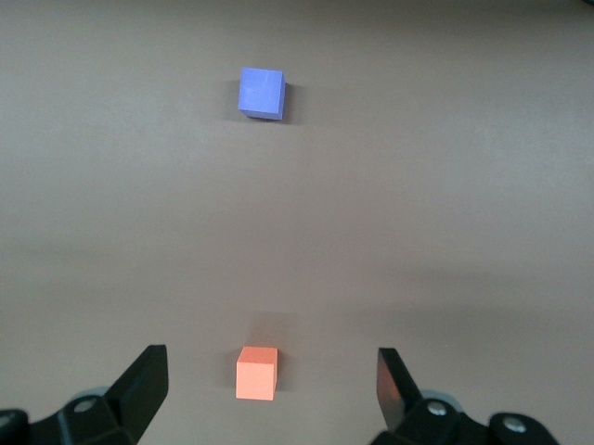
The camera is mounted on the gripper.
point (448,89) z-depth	56.3 centimeters
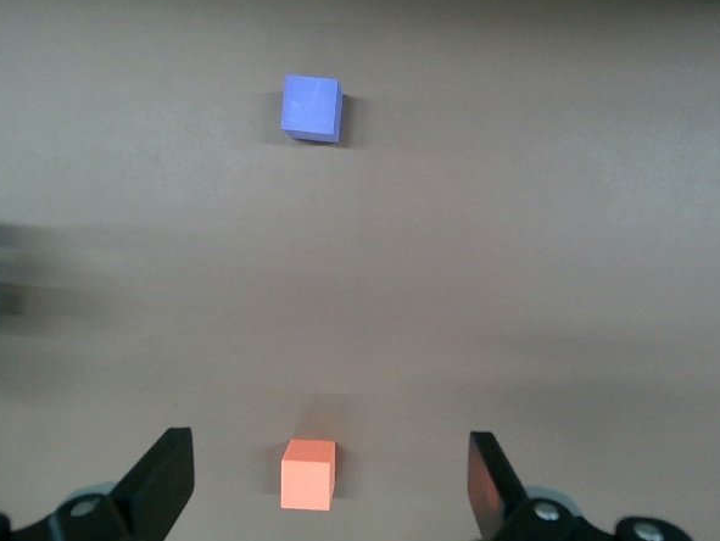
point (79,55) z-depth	58.6 centimeters
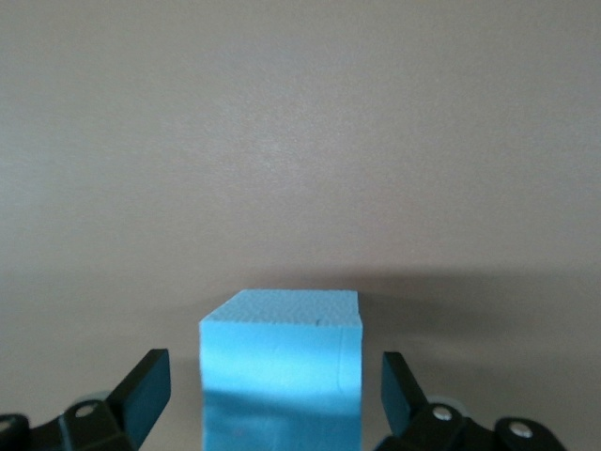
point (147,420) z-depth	12.8 centimeters
